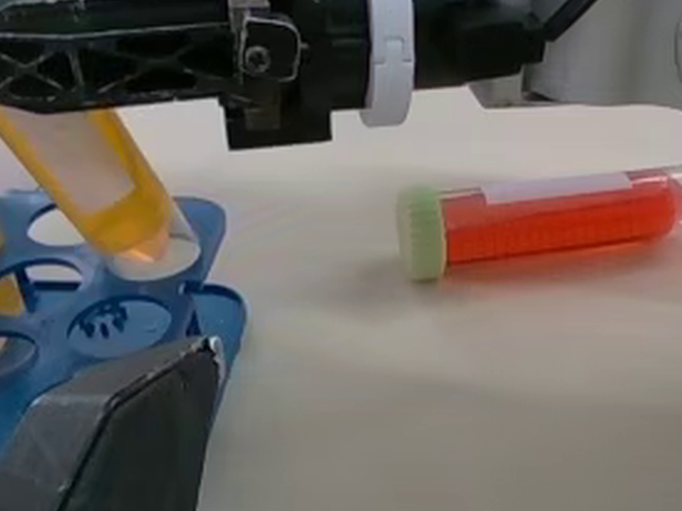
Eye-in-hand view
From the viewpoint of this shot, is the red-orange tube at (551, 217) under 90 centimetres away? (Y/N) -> Y
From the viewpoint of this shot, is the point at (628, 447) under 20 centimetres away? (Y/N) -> N
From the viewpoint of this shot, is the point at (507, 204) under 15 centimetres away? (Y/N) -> N
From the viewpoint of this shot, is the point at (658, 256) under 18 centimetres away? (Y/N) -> N
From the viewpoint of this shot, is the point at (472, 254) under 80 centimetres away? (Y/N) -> Y
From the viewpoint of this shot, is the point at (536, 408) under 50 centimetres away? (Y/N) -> Y
